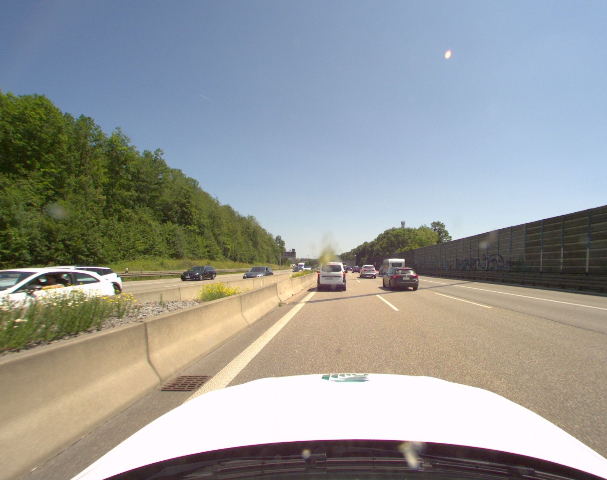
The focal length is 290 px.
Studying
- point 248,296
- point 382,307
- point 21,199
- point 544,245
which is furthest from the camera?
point 21,199

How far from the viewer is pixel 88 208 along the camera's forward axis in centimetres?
3706

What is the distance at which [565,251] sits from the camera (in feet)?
56.7

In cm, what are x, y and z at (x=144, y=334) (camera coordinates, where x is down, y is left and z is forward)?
(120, 199, 389)

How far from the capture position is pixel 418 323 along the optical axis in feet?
23.1

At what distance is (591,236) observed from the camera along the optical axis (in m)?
15.4

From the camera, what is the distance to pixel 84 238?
33873 millimetres

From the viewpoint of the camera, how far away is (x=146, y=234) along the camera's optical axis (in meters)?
47.1

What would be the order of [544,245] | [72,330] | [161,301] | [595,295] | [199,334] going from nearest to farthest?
1. [72,330]
2. [199,334]
3. [161,301]
4. [595,295]
5. [544,245]

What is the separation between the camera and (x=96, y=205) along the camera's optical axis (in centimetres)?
3970

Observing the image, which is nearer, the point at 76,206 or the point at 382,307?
the point at 382,307

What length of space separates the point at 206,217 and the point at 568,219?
65.2 meters

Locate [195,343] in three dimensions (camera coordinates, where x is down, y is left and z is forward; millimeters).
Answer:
(1711, 1751, 4933)

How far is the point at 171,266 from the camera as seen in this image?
4574 cm

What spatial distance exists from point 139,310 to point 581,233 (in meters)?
23.2

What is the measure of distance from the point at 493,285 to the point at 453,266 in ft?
56.3

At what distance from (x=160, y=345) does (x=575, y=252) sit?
75.8 feet

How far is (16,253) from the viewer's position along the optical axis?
2937 cm

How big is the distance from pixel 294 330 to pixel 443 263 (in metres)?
39.2

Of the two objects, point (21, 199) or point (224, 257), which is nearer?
point (21, 199)

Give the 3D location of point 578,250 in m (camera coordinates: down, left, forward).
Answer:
(0.62, -17.64, 16.26)

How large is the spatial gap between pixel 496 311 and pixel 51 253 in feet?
124

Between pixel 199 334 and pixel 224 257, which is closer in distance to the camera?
pixel 199 334
